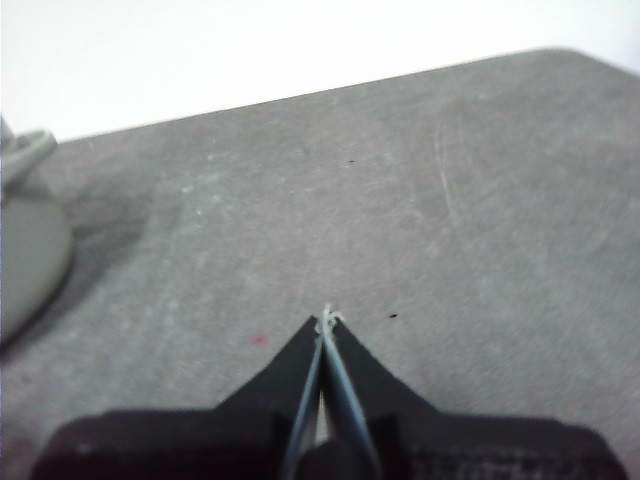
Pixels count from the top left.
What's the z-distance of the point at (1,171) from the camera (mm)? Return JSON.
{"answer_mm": 290}
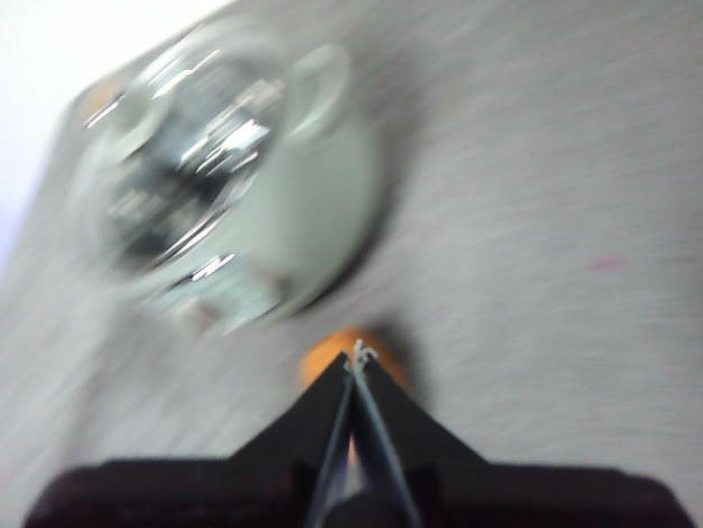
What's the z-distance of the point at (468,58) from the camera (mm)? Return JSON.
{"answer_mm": 444}
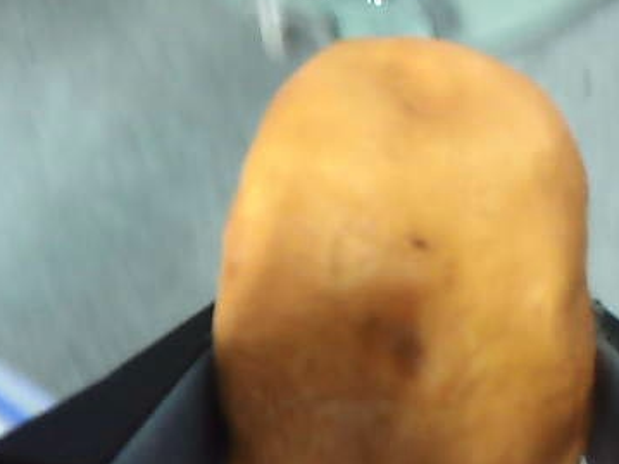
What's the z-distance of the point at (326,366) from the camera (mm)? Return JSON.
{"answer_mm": 90}
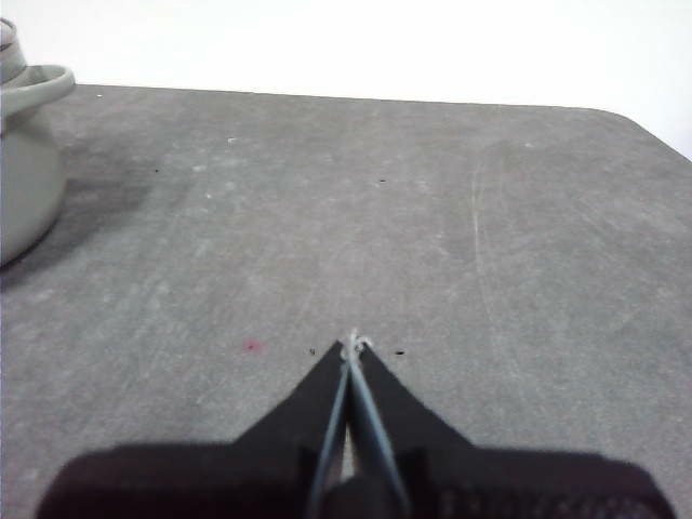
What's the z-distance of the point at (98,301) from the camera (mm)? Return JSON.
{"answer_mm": 315}
